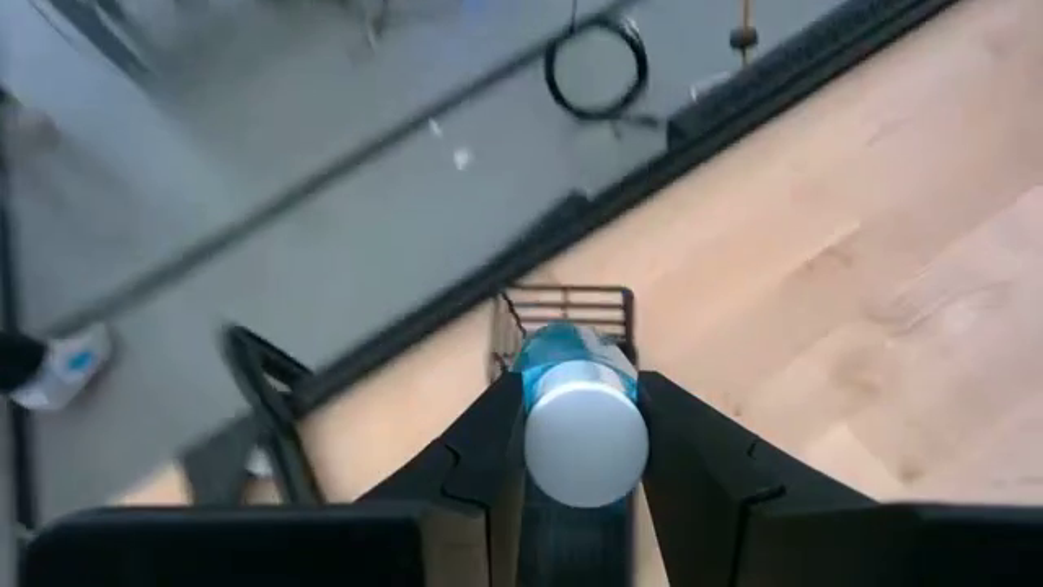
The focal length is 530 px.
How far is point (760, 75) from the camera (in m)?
0.437
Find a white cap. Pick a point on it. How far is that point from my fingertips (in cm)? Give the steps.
Where the fingertips would meet: pixel (574, 390), depth ≈ 11.0 cm
White cap: pixel (584, 426), depth ≈ 8.9 cm
Ahead = object depth - fingertip depth = 8.9 - 11.0 = -2.1 cm
Right of the fingertips ≈ 0.0 cm
Down from the fingertips ≈ 0.2 cm
Straight-line distance = √(ahead² + right² + down²) = √((-2.1)² + 0.0² + 0.2²) = 2.1 cm
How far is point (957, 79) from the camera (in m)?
0.413
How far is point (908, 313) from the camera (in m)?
0.342
